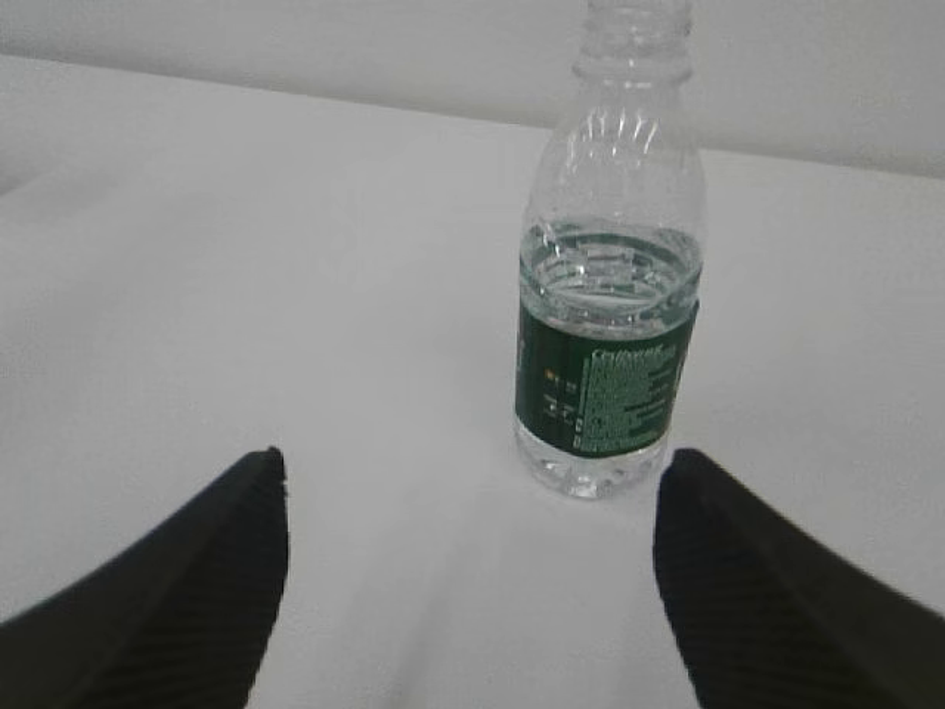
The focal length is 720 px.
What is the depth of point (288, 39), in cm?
61.9
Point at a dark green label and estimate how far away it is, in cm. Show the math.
Pixel: (595, 398)
Endpoints: (517, 381), (677, 382)
Size in the image = sqrt((677 - 517)^2 + (382 - 381)^2) = 160 px
Real size: about 5.6 cm
Distance from the camera = focal length * real size / size in the image = 720 * 5.6 / 160 = 25.2 cm
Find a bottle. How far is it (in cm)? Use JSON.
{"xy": [612, 235], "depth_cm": 22.6}
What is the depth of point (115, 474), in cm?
29.0
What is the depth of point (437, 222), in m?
0.452
